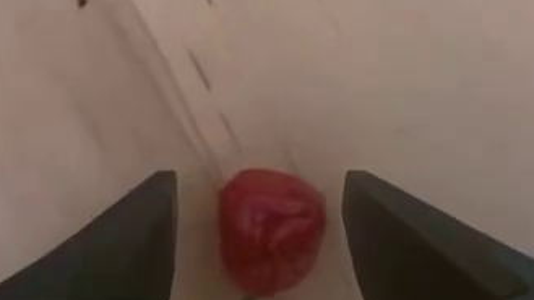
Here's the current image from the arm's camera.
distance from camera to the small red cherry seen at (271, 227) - 10 cm
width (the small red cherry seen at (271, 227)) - 2 cm
